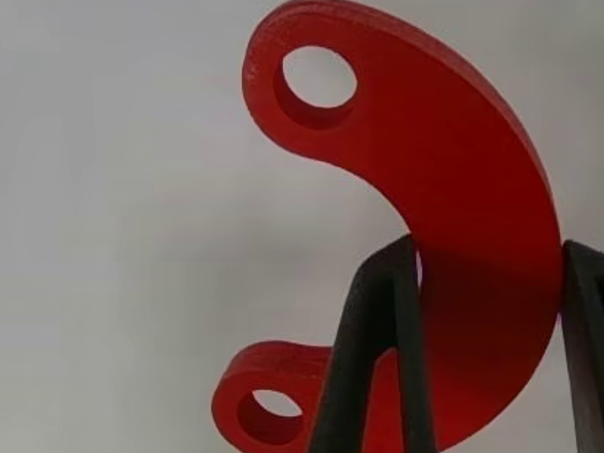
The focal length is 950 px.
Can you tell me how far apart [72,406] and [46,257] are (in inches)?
1.12

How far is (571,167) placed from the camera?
17.2 cm

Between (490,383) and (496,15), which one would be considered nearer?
(490,383)

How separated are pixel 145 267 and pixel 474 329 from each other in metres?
0.076

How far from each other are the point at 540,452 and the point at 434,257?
0.062 metres

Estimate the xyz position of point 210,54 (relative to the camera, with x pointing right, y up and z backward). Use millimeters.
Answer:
(-16, 32, -185)

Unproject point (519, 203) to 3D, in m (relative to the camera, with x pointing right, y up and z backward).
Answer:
(0.028, 0.003, -0.120)

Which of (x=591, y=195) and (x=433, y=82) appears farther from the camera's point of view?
(x=591, y=195)

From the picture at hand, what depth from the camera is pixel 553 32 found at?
0.176m

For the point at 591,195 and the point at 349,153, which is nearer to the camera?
the point at 349,153

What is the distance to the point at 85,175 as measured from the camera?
186mm

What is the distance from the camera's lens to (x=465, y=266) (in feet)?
0.408

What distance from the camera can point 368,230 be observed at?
0.580 ft

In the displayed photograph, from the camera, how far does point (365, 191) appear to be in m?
0.178

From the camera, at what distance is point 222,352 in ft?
0.585

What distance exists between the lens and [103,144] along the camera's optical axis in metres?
0.187

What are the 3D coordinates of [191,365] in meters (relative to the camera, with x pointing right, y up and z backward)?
(-0.020, -0.026, -0.179)

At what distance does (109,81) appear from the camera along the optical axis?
0.617 ft

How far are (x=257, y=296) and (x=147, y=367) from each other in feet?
0.080

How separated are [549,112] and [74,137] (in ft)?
0.293
